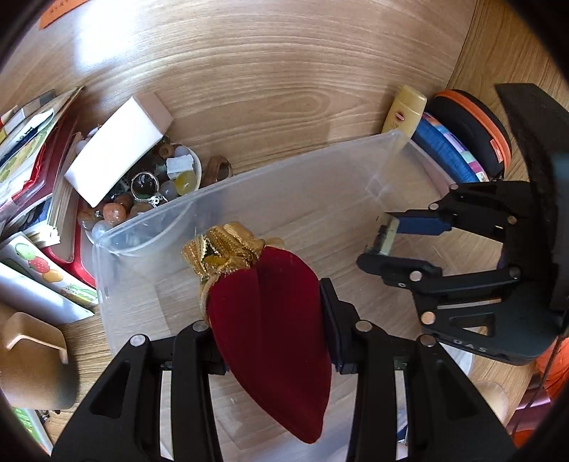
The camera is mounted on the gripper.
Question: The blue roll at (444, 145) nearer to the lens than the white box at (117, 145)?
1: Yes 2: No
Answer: 2

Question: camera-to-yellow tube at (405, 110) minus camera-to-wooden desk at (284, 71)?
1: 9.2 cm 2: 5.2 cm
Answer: 2

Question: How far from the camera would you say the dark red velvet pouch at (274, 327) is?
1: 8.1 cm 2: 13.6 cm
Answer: 1

